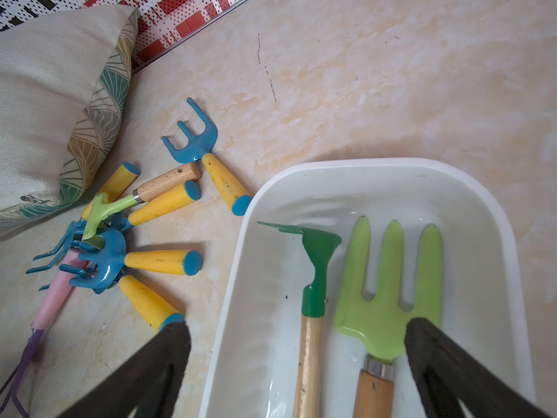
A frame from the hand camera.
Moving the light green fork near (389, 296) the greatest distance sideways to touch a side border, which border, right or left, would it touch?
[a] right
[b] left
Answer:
[b]
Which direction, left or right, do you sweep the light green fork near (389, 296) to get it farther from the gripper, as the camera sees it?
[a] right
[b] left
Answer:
[a]
